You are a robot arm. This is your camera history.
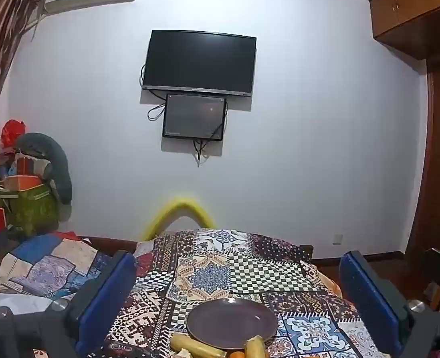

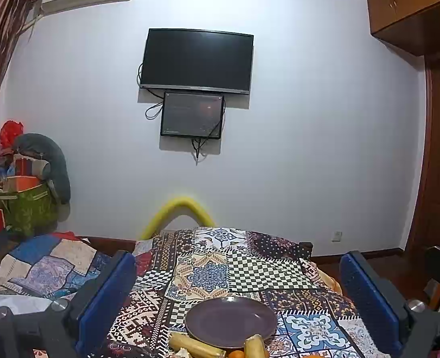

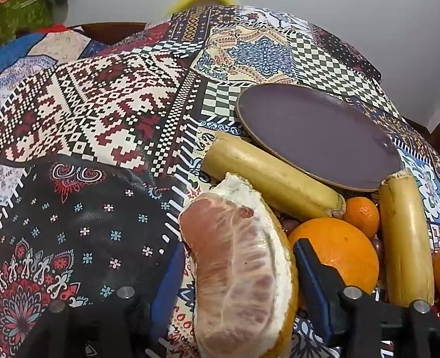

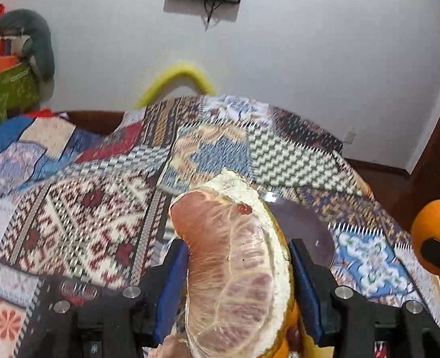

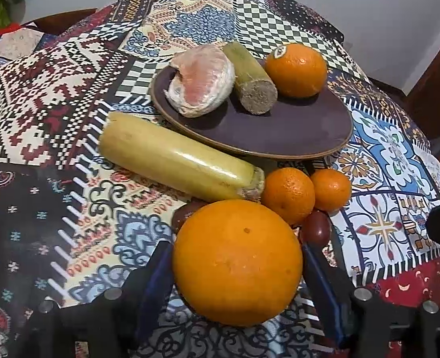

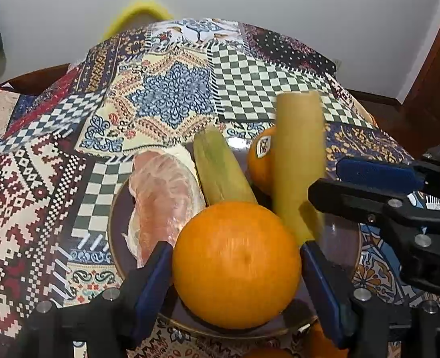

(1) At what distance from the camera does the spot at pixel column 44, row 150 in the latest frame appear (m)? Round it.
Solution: 0.2 m
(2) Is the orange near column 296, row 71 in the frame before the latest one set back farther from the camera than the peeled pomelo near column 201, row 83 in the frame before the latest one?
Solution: yes
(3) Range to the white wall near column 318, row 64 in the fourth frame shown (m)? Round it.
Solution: 1.3 m
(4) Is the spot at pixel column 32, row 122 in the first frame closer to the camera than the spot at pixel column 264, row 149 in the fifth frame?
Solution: no
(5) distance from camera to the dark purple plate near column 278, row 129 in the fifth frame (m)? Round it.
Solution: 0.2 m
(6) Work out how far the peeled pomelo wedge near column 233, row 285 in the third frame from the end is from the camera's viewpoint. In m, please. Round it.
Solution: 0.1 m
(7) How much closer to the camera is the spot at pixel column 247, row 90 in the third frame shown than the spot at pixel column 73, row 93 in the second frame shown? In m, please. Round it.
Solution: 1.2 m
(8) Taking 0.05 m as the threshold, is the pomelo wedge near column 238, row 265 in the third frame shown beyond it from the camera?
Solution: yes
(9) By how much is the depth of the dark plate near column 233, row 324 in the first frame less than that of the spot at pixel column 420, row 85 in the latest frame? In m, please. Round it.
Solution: 1.0 m
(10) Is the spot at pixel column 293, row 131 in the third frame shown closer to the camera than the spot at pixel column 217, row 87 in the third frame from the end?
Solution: yes
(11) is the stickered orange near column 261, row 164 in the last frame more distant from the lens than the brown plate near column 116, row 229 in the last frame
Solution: yes
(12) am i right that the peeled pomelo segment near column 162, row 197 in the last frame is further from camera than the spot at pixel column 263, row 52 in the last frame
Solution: no
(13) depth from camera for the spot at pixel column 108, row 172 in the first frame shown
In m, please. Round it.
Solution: 1.6 m
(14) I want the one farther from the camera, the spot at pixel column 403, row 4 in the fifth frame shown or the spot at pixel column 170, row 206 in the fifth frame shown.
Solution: the spot at pixel column 403, row 4 in the fifth frame shown
